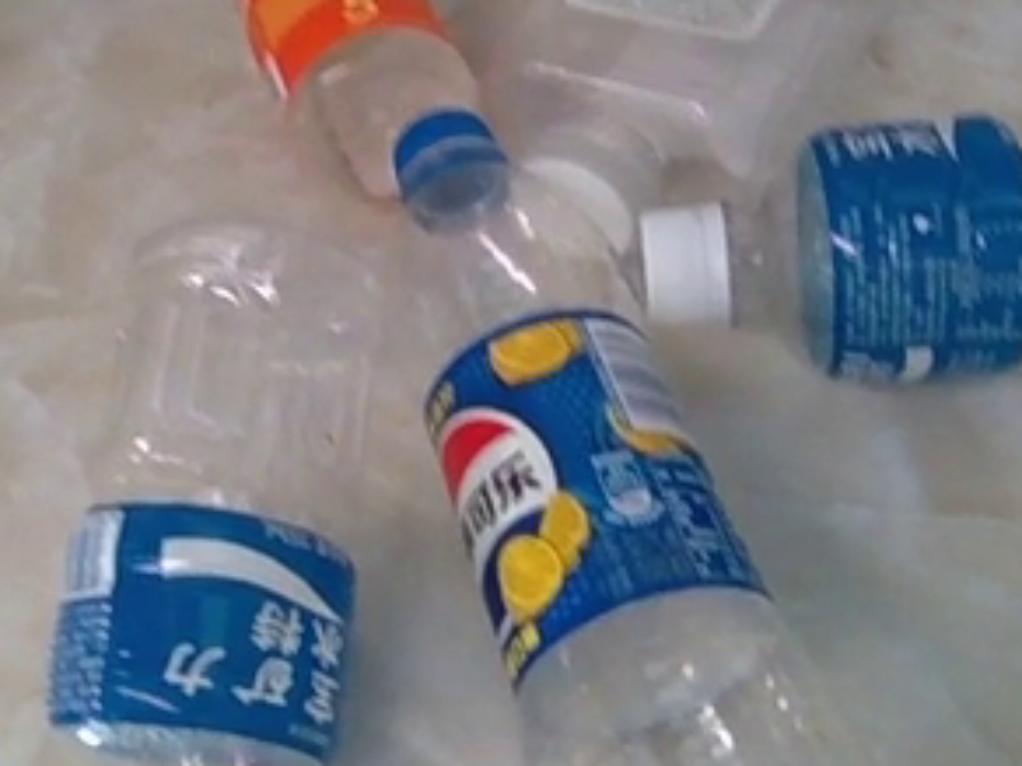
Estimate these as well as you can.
Q: Would the white cap make it through a 0.9 cm-wide passage? Return JSON.
A: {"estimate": false}
